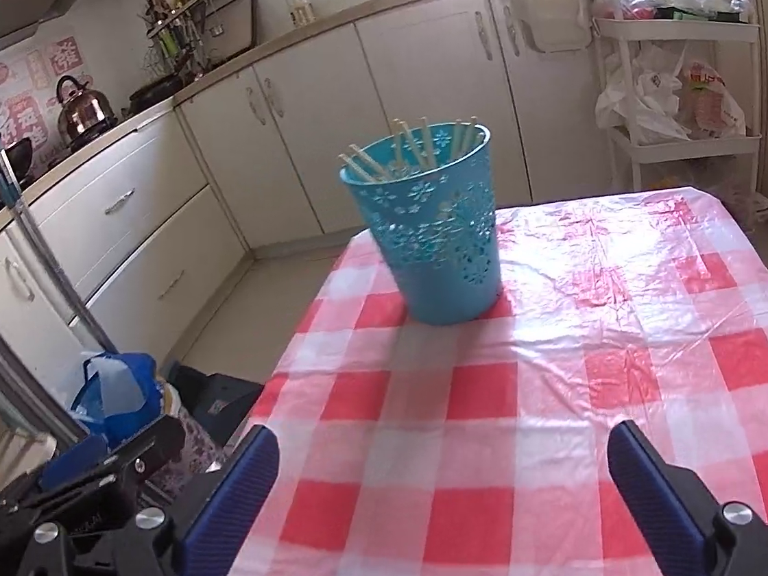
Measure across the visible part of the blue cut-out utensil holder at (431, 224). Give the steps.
True size ≈ 16.5 cm
Edge pixels: (415, 159), (428, 323)
Size in pixels = √((428 - 415)² + (323 - 159)²) = 165 px
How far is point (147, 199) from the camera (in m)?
1.089
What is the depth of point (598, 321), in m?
0.353
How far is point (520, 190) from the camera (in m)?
1.227
